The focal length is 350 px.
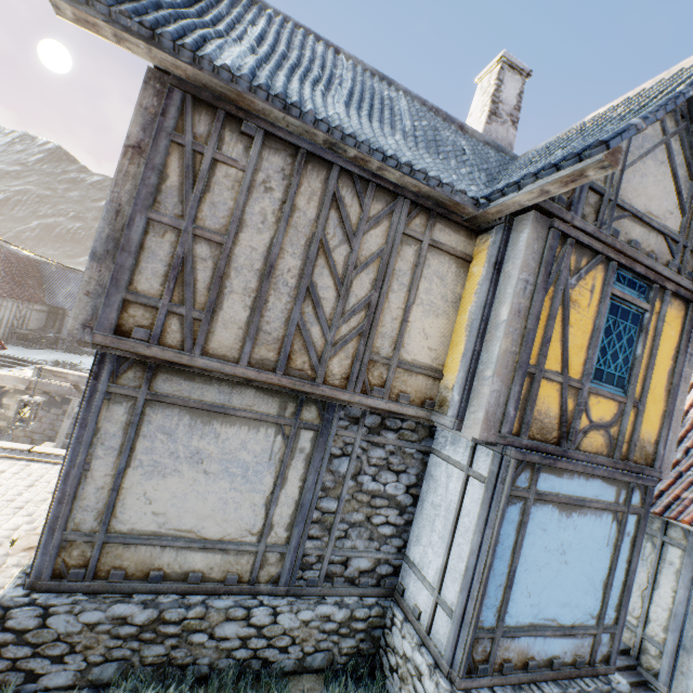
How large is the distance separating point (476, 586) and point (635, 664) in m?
4.99

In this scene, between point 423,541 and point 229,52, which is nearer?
point 229,52

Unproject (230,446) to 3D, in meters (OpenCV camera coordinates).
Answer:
(-1.58, 1.36, 4.71)

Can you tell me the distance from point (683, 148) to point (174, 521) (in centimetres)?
913

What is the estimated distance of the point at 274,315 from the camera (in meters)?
4.25

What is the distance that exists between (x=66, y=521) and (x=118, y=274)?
2991mm

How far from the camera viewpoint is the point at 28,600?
3.90m

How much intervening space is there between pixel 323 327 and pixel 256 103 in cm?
257

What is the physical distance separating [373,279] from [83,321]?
3.33 meters

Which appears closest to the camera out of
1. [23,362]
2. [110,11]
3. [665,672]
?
[110,11]

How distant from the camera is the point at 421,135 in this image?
5.80 m

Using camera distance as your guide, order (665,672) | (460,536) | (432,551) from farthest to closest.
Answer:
(665,672), (432,551), (460,536)

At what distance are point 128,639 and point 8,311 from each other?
26856 millimetres

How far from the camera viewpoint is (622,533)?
5.15 m

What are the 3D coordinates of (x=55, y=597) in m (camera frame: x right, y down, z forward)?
(-3.37, 2.91, 4.02)

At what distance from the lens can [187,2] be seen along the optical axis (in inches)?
172

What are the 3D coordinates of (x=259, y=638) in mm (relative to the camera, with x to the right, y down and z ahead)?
(-1196, 4004, 4754)

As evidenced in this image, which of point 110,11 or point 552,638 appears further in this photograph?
point 552,638

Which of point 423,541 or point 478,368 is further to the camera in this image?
point 423,541

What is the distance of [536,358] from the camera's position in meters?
4.57

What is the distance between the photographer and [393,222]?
4.69 m

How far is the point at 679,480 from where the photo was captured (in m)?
6.73

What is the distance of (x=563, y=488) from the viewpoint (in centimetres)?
474
